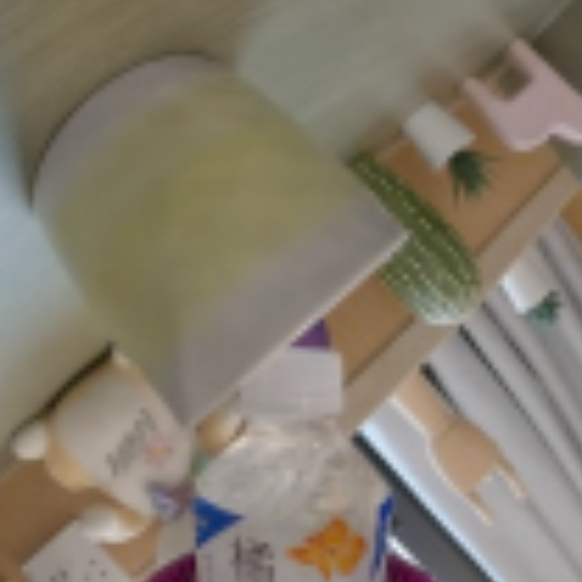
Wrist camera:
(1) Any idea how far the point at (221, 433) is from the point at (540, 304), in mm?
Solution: Roughly 433 millimeters in a straight line.
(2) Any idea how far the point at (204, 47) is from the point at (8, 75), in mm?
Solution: Roughly 69 millimeters in a straight line.
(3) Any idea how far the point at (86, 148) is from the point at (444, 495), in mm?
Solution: Roughly 898 millimeters in a straight line.
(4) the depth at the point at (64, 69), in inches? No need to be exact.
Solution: I'd estimate 4 inches.
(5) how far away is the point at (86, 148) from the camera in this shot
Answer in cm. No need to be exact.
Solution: Depth: 12 centimeters.
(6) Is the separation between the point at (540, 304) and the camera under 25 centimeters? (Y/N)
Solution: N.
